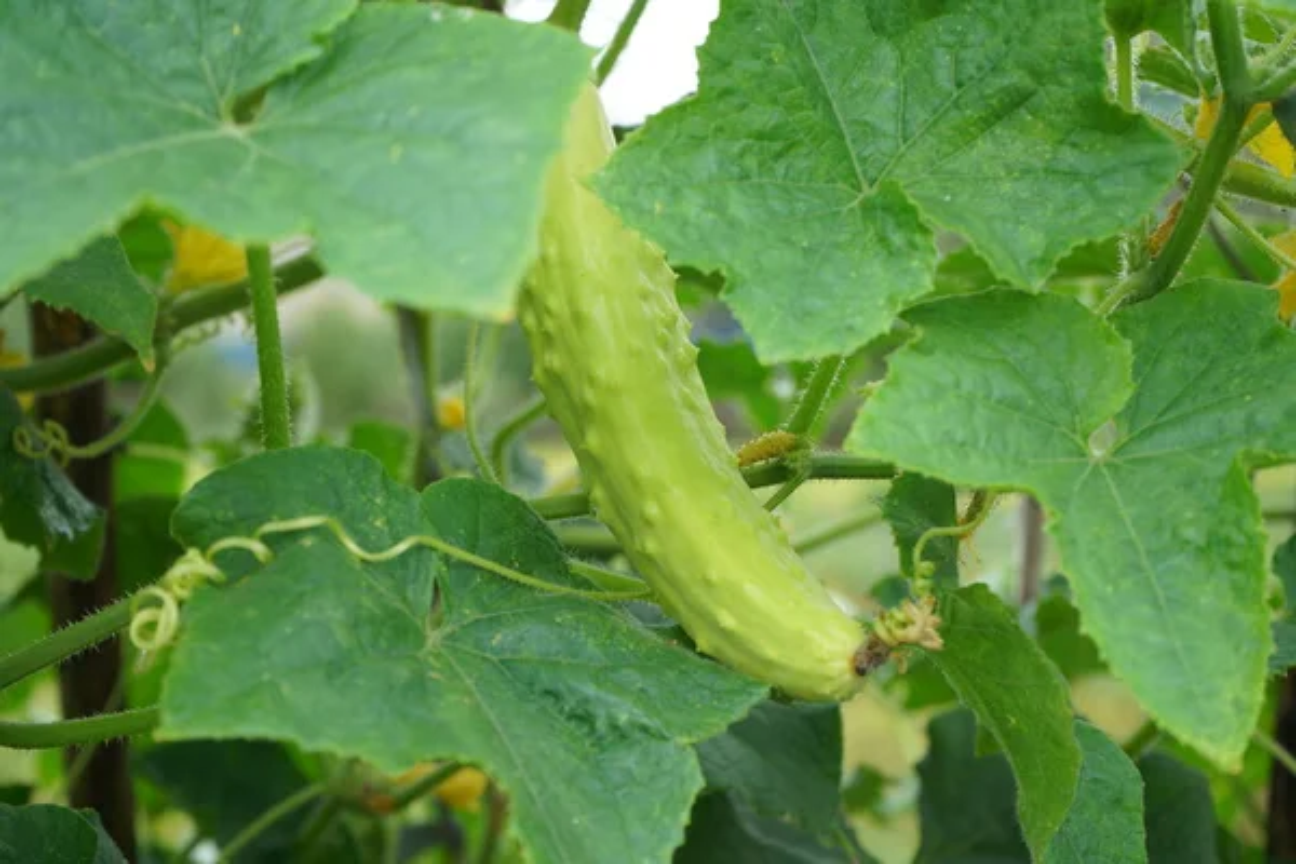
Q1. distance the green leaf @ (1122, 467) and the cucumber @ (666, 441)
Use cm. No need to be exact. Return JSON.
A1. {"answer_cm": 14}

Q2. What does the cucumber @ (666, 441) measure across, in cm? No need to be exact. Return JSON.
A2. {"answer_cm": 4}

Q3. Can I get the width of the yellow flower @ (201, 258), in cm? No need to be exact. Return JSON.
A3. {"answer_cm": 3}

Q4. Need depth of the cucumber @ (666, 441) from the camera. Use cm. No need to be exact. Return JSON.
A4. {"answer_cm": 75}

